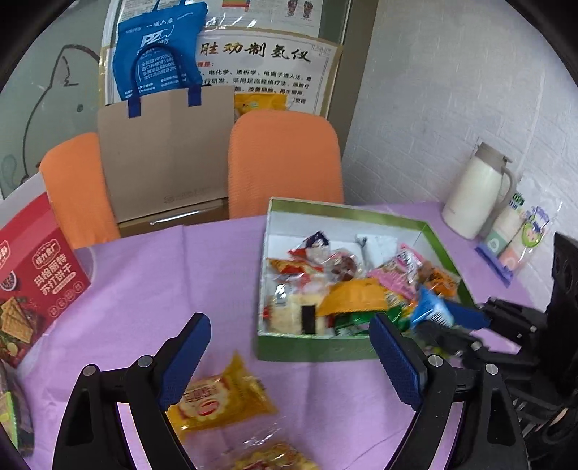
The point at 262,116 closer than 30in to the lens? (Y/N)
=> Y
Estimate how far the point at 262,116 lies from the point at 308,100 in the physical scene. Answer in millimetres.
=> 414mm
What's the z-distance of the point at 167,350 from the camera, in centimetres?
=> 7.3cm
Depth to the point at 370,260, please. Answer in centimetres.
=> 31.3cm
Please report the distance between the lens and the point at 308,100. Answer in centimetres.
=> 77.8cm
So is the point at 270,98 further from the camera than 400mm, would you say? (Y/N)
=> Y
